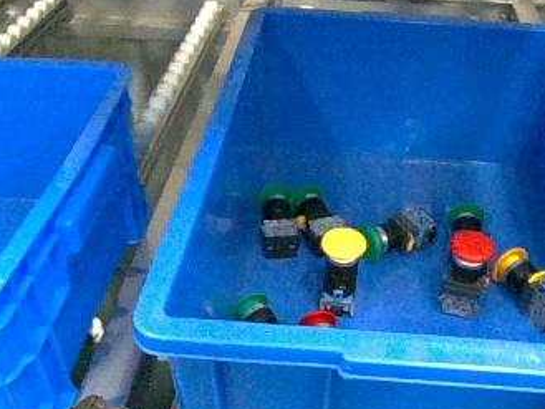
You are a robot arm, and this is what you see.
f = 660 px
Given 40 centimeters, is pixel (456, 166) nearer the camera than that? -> no
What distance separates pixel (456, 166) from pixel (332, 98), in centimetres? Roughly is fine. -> approximately 17 centimeters
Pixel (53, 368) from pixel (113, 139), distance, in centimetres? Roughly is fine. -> approximately 20 centimeters
